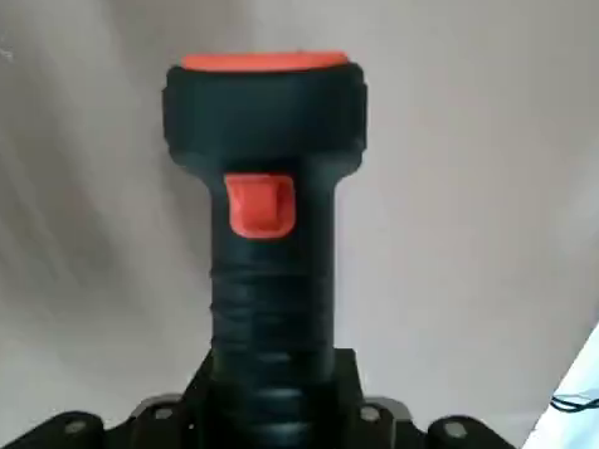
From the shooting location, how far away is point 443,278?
46.3cm

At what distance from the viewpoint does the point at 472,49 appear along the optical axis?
0.311 m

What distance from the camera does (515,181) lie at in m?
0.392

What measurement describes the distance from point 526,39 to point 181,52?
21.9 cm

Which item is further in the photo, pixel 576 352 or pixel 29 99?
pixel 576 352

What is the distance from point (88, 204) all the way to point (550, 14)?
1.111 ft

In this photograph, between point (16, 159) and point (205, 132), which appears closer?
point (205, 132)

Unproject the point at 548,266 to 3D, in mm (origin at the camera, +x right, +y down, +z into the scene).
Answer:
(242, 40, 470)

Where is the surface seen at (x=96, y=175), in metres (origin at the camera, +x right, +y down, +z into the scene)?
(-0.142, -0.034, 0.341)

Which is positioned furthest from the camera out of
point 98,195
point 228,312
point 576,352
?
point 576,352

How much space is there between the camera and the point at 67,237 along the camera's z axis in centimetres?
37.5

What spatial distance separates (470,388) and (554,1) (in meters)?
0.474

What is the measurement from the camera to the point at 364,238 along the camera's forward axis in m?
0.414

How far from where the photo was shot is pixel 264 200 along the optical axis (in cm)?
11.2

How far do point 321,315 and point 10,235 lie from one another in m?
0.329

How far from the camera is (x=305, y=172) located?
112 mm

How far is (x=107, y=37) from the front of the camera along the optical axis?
0.914ft
